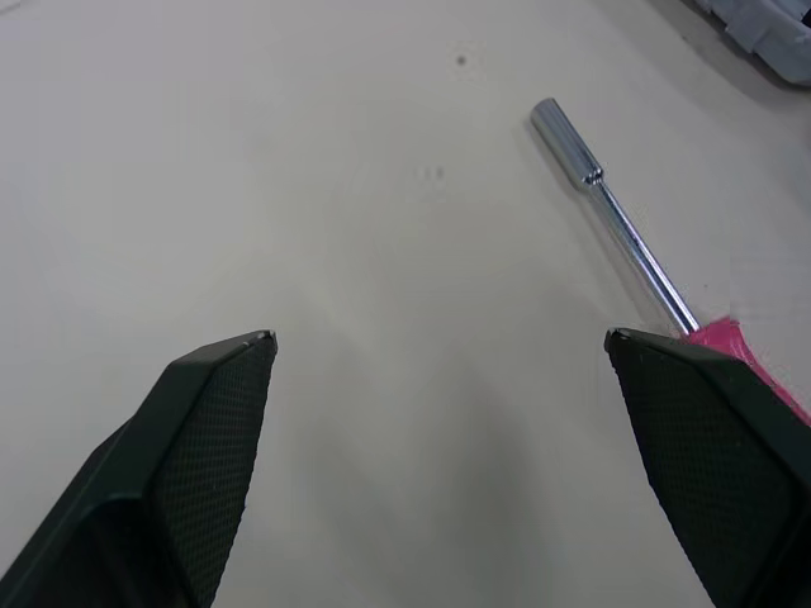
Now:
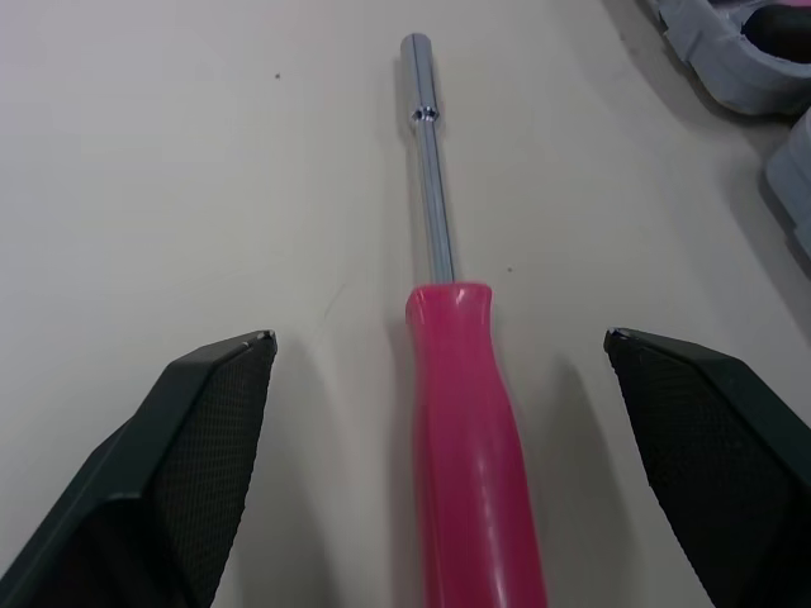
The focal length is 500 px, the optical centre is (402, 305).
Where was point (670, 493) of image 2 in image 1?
on the gripper
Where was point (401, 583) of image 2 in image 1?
out of view
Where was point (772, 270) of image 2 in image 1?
out of view
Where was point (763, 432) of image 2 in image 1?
on the gripper
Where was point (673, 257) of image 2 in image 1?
out of view
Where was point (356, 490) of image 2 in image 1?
hidden
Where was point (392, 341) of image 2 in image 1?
hidden
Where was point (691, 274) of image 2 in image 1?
out of view
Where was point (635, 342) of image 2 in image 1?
on the gripper
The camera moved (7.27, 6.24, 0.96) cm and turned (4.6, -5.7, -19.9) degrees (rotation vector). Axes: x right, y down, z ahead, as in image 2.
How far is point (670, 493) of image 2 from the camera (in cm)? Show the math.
In image 1: it moves with the camera, so can't triangulate
Estimated depth: about 7.8 cm
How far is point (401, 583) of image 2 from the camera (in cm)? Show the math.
In image 1: out of view, so can't triangulate
Estimated depth: about 9.8 cm
